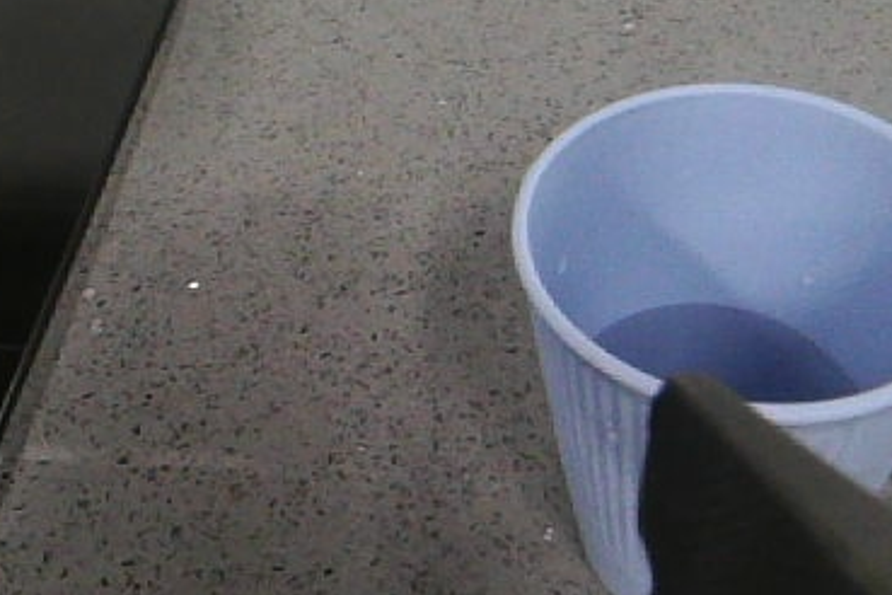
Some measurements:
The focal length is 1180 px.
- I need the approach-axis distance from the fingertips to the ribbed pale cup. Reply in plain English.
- To be level with the ribbed pale cup, the gripper must still advance 14.1 centimetres.
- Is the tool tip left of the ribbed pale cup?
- yes
